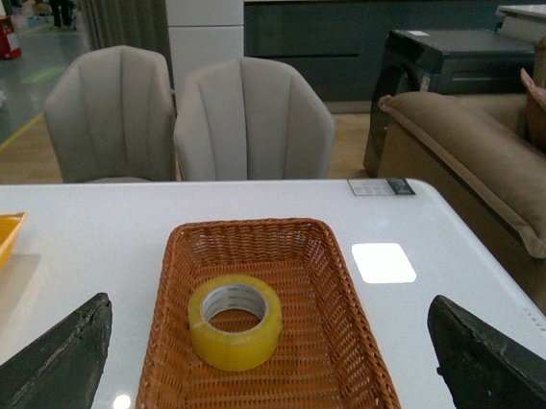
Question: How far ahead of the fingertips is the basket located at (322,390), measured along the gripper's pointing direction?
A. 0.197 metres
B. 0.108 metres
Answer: A

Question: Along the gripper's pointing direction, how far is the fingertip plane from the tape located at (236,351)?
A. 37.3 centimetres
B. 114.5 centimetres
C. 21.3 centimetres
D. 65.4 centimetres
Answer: C

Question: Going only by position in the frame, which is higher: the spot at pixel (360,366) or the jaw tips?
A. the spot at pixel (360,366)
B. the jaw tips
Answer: B

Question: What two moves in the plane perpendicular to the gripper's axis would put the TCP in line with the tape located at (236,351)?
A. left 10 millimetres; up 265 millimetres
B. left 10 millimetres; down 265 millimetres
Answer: B

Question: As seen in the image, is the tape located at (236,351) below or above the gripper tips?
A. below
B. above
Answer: A

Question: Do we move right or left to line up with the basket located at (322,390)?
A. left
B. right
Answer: B

